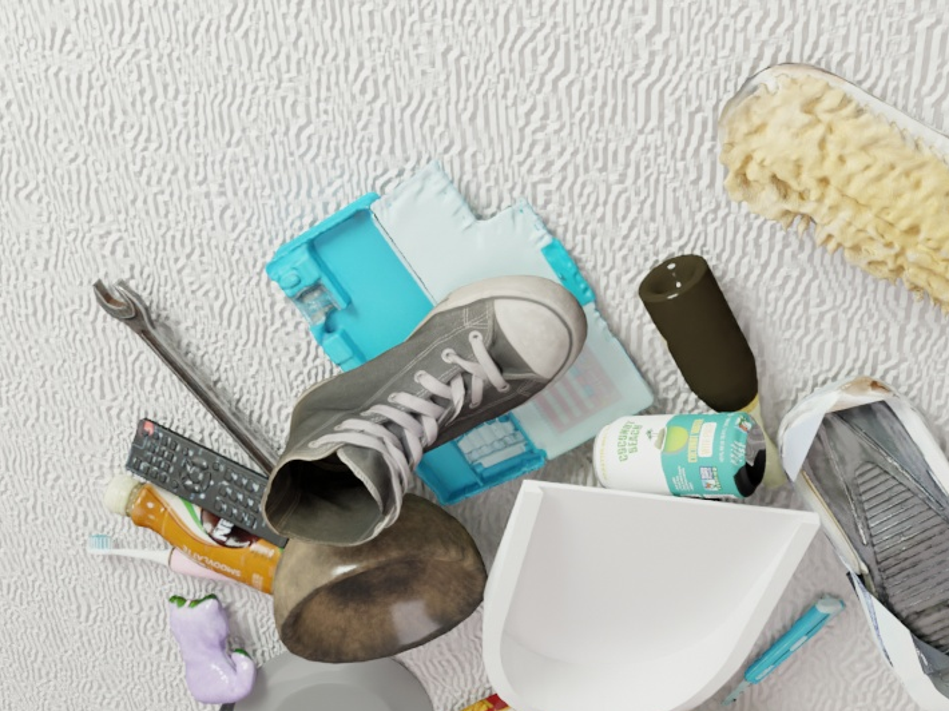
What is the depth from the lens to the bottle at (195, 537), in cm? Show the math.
Edges: (106, 507), (282, 550)
Actual span across the view ≈ 14.6 cm
Span in pixels = √((282 − 106)² + (550 − 507)²) = 181 px
Focal length ≈ 1230 px
Distance from the camera = focal length × actual span / span in pixels = 1230 × 14.6 / 181 = 99.2 cm
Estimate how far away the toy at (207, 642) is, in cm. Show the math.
Edges: (198, 599), (229, 704)
Actual span across the view ≈ 9.5 cm
Span in pixels = √((229 − 198)² + (704 − 599)²) = 109 px
Distance from the camera = focal length × actual span / span in pixels = 1230 × 9.5 / 109 = 107.2 cm
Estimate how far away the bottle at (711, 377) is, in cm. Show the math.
Edges: (665, 259), (778, 485)
Actual span across the view ≈ 16.6 cm
Span in pixels = √((778 − 665)² + (485 − 259)²) = 253 px
Distance from the camera = focal length × actual span / span in pixels = 1230 × 16.6 / 253 = 80.7 cm
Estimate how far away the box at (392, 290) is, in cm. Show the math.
Edges: (369, 194), (539, 469)
Actual span across the view ≈ 22.0 cm
Span in pixels = √((539 − 369)² + (469 − 194)²) = 323 px
Distance from the camera = focal length × actual span / span in pixels = 1230 × 22.0 / 323 = 83.8 cm
